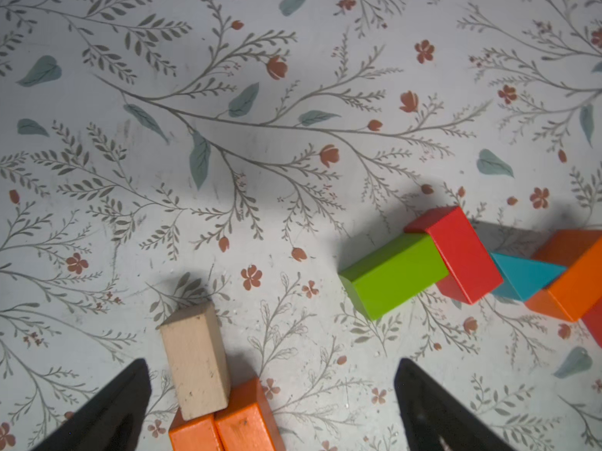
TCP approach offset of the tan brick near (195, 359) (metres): 0.047
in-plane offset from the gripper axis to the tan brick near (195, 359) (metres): left: 0.047; down: 0.056
